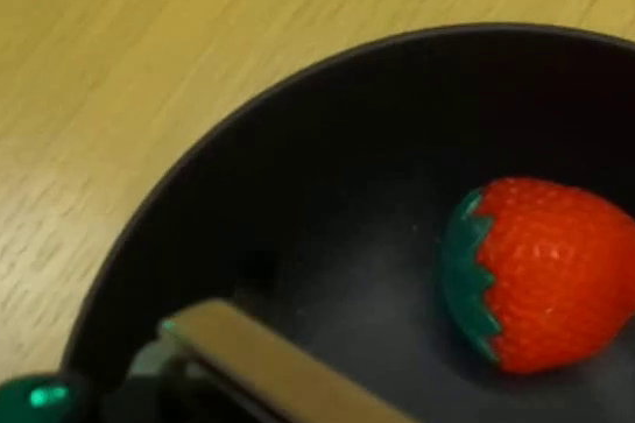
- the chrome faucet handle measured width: Chrome faucet handle not found.
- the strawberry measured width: 0.047 m.
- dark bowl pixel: (534, 87)
